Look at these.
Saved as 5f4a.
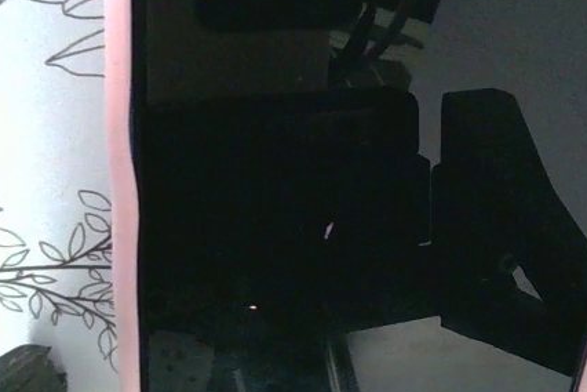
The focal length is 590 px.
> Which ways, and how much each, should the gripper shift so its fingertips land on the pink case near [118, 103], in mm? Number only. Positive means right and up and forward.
-30, 45, 3
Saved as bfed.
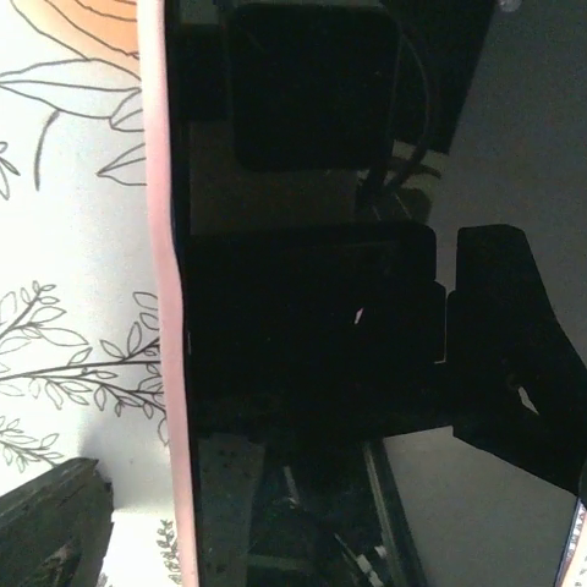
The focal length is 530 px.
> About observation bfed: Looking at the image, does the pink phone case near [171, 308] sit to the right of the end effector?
no
